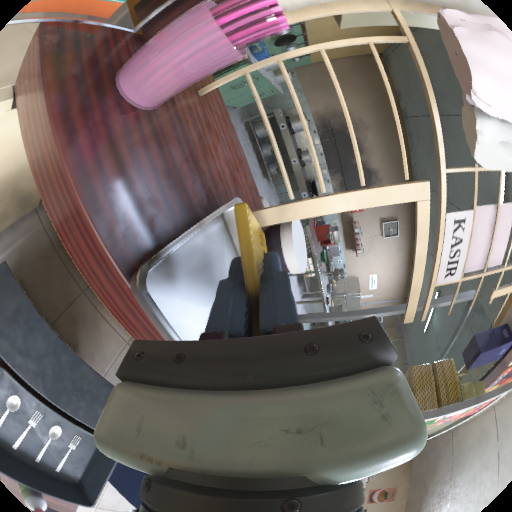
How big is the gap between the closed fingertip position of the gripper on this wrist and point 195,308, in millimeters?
152

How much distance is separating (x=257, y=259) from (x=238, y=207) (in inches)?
1.27

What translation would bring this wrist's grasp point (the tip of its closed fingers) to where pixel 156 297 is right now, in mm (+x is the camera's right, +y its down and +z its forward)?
(-113, 36, 56)

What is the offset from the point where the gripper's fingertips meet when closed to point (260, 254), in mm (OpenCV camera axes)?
(2, -12, 1)

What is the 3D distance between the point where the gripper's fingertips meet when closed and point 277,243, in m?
0.32

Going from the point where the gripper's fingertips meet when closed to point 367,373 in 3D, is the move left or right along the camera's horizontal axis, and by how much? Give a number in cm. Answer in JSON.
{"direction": "right", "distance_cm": 2.9}

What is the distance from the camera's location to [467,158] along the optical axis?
1208 millimetres

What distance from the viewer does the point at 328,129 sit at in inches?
123.00

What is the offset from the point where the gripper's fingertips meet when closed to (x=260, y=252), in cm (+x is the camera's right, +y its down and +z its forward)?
(0.2, -1.4, 0.4)

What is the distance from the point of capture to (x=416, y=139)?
2.34 meters

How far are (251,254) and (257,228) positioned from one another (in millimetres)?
60

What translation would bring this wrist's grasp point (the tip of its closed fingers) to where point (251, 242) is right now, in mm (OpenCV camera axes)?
(-4, -18, -43)

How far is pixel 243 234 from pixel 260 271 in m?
0.03

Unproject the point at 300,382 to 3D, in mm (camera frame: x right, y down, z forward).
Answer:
(12, 34, 47)

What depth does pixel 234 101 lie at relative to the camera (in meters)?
2.27

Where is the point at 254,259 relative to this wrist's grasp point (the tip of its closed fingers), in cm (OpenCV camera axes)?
(-0.2, -0.9, -4.3)

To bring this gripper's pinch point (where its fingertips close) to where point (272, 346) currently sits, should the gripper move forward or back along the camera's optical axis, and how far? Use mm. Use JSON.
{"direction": "back", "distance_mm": 93}

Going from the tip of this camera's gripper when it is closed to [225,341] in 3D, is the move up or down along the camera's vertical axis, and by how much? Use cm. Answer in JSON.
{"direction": "down", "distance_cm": 1.8}

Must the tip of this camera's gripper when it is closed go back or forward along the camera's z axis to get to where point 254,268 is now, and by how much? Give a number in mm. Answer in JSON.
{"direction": "back", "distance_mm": 43}

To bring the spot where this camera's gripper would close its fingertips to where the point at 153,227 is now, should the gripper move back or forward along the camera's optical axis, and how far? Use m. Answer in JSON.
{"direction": "forward", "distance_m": 0.069}
